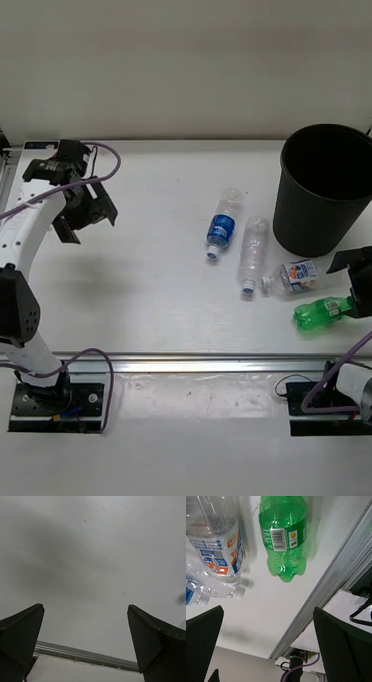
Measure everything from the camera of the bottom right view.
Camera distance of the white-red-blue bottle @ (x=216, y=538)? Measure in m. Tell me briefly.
That's 0.197 m.

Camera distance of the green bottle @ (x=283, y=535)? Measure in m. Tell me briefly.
That's 0.175 m.

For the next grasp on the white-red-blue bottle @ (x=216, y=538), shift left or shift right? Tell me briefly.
Left!

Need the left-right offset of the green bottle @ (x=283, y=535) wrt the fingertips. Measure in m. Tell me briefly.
0.017 m to the right, more or less.

